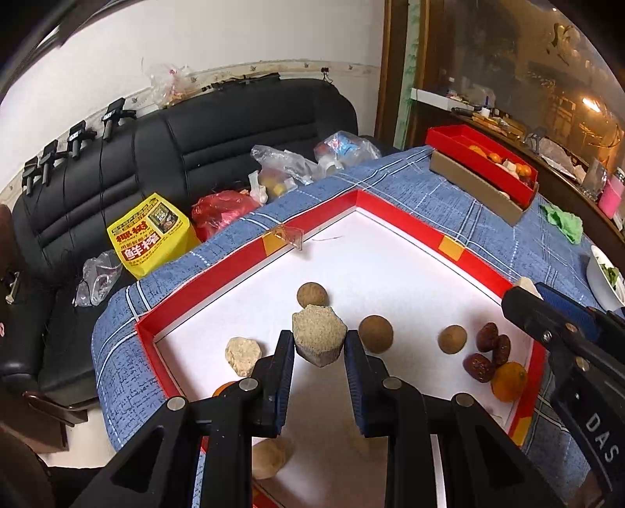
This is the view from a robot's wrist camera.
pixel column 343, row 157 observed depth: 83.0 cm
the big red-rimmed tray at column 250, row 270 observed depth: 20.2 cm
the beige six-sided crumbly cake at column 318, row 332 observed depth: 11.0 cm
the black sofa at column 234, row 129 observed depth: 82.6 cm
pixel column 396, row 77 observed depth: 92.3 cm
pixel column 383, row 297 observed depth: 19.7 cm
